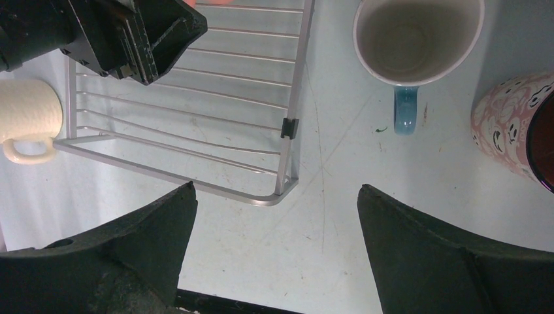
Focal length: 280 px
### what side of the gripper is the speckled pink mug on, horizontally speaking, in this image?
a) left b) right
b

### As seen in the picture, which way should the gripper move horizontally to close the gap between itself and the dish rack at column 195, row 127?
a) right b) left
b

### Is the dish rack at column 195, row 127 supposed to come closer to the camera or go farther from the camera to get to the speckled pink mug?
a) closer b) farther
a

